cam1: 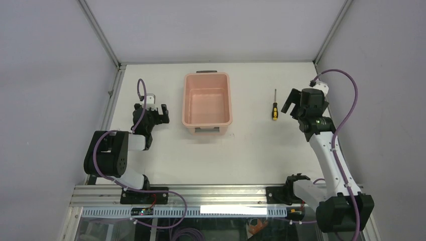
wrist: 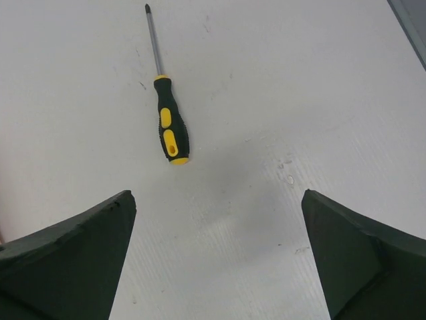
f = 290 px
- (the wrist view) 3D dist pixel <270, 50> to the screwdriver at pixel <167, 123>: 5.7 inches
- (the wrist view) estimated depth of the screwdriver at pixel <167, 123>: 12.7 inches
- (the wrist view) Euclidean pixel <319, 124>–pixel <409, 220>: 5.5 inches
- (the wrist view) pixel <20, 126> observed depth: 13.9 inches
